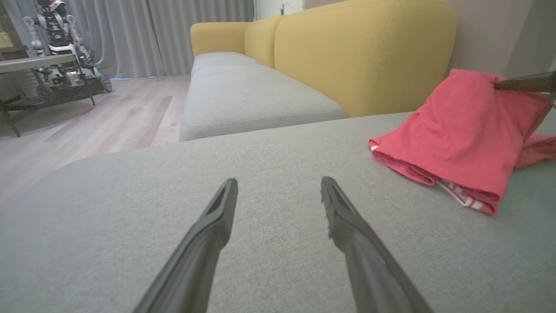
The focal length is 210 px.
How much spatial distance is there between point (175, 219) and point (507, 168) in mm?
401

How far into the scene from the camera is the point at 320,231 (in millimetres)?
225

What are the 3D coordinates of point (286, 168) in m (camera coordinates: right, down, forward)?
(0.014, 0.005, 0.315)

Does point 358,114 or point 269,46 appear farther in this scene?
point 269,46

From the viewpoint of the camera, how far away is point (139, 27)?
9.317ft

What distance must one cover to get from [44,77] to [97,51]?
118.4 centimetres

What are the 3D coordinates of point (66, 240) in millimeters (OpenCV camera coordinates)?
(-229, 81, 219)

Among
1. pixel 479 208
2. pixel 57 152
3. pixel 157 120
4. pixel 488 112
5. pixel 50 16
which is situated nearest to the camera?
pixel 479 208

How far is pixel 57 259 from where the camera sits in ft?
0.653

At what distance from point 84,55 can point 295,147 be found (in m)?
2.919

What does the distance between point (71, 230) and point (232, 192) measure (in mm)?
261

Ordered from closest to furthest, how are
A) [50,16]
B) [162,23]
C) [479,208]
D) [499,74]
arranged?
[479,208]
[499,74]
[50,16]
[162,23]

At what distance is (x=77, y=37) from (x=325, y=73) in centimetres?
267.7

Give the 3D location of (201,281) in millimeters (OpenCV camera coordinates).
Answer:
(-23, 36, 64)

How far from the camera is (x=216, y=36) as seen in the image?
95.98 inches

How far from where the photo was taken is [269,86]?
0.860m

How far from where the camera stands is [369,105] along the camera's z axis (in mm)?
700

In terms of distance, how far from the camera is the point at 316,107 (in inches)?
27.83

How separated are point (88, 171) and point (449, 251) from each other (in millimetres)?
515

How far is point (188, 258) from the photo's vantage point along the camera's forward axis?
0.209ft

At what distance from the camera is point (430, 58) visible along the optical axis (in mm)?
641

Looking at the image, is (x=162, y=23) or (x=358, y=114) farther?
(x=162, y=23)

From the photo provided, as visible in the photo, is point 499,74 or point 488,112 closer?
point 488,112
